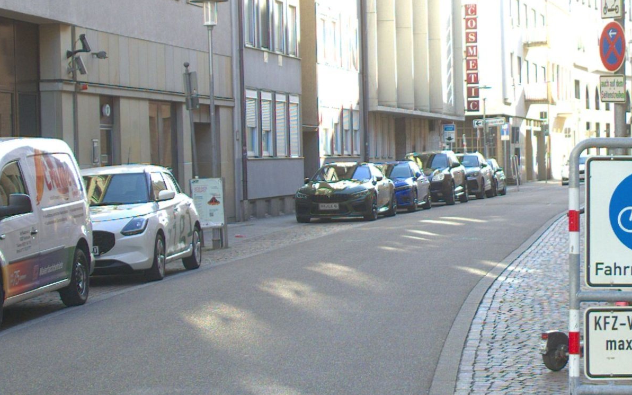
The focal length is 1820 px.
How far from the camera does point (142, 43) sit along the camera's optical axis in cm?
3493

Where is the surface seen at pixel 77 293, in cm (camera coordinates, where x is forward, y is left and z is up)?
(1917, 251, -101)

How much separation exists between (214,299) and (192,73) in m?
19.3

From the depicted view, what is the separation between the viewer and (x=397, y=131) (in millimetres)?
63575

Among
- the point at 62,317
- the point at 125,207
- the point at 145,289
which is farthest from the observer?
the point at 125,207

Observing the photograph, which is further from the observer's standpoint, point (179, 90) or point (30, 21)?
point (179, 90)

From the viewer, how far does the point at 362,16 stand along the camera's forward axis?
56.8 m

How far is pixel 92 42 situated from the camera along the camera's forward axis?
3213 centimetres

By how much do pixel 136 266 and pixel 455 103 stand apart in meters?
51.8

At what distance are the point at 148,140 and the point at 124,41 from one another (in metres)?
2.26

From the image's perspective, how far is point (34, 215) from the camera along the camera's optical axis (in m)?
17.2

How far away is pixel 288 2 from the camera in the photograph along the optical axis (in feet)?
154

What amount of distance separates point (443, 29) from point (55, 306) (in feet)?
169

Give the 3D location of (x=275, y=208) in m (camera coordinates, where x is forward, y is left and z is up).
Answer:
(45.22, 1.02, -0.26)

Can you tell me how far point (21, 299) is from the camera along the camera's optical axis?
1699 cm

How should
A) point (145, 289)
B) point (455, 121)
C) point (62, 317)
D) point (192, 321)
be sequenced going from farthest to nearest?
1. point (455, 121)
2. point (145, 289)
3. point (62, 317)
4. point (192, 321)

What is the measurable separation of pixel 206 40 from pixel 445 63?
35.1m

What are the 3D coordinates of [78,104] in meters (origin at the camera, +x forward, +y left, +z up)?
(31.32, 4.09, 1.59)

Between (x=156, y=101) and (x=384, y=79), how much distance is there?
80.5 feet

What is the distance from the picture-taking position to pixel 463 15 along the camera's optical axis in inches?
3044

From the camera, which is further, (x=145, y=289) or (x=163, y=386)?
(x=145, y=289)

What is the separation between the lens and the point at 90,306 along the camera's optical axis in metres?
19.3

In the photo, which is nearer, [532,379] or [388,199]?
[532,379]
